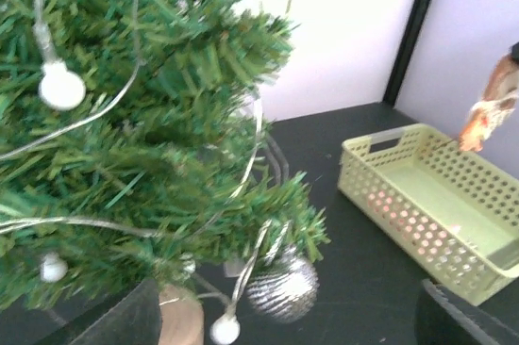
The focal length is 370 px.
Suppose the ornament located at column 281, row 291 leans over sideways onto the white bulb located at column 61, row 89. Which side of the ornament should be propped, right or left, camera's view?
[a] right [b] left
b
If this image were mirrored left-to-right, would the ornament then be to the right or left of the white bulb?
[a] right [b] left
b
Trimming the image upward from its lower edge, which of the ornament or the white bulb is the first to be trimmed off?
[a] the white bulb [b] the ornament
b
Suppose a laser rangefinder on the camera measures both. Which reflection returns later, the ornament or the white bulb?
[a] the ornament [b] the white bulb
a
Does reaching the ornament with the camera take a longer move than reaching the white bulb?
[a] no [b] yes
b
